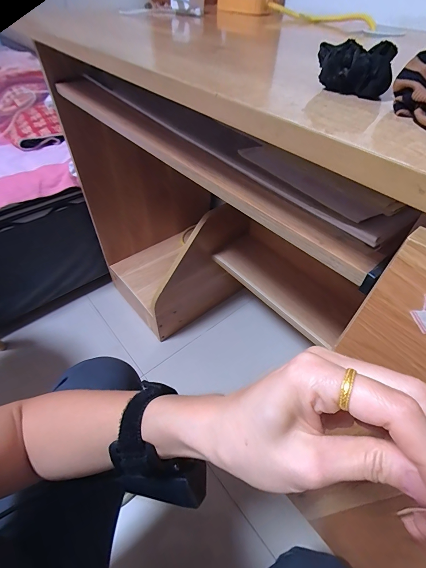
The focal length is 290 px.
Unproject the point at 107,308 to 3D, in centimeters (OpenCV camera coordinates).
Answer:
(-37.7, 8.8, 103.2)

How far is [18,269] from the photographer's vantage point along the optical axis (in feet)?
2.831

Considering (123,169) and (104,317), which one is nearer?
(123,169)

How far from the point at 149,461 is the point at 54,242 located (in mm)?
845

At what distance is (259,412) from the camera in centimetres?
15.3

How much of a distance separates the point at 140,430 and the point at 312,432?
0.393ft

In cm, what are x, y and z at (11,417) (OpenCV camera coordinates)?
(-17.6, 11.7, 25.2)

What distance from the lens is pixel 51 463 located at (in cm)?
24.2

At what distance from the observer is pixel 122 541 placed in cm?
61.2

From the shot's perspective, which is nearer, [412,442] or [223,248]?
[412,442]

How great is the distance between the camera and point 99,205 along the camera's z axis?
2.853 ft

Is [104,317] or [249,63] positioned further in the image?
[104,317]

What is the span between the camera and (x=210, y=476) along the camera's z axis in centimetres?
65.9

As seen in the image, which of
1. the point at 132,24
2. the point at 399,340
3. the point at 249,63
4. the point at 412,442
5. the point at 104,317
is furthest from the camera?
the point at 104,317

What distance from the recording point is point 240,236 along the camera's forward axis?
84.7cm

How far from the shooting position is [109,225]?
0.937 meters

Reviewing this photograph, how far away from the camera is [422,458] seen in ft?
0.370

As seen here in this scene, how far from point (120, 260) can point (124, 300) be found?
149 millimetres

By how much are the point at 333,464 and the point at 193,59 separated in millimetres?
802

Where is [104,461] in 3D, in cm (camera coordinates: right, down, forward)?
(-8.6, 14.1, 22.8)

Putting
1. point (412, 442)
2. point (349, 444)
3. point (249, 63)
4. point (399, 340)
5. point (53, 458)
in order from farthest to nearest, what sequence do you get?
point (249, 63)
point (53, 458)
point (399, 340)
point (349, 444)
point (412, 442)

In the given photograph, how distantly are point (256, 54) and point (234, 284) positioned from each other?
2.140 ft

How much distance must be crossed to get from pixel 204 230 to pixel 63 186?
1.354 feet
